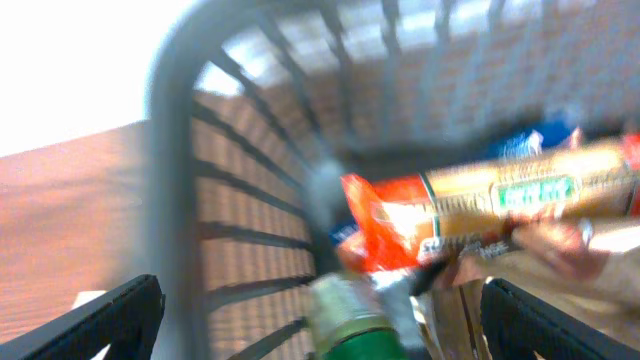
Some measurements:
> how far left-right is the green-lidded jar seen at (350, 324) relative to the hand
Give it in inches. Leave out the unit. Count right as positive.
0.9
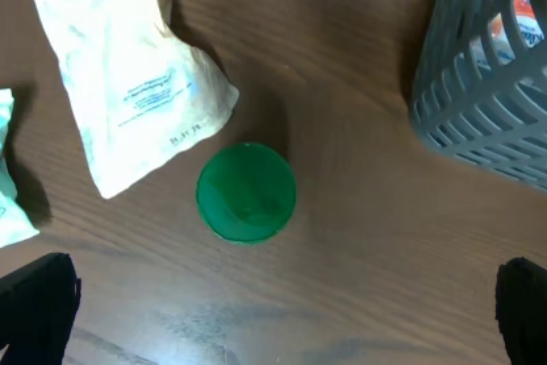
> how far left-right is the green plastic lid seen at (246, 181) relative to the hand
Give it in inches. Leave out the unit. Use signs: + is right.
-1.0
